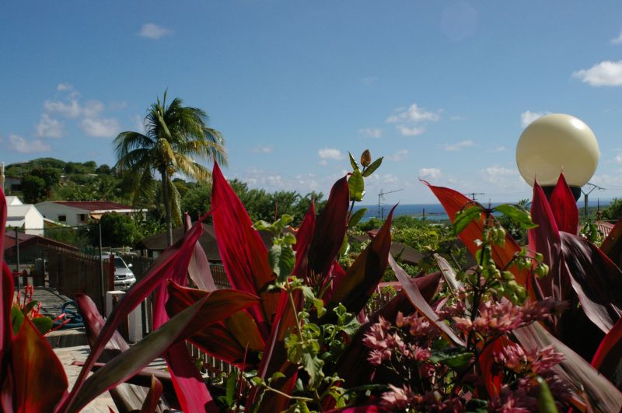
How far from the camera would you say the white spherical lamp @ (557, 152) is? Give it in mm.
Close to 3991 millimetres.
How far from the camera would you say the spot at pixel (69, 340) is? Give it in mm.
Close to 4638 millimetres.
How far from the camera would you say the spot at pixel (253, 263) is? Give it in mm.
Close to 3596 millimetres.
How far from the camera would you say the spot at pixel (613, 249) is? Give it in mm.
Close to 3607 millimetres.
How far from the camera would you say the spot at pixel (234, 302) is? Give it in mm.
Close to 3563 millimetres.
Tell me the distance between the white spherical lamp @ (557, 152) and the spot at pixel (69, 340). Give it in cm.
~278.9 centimetres
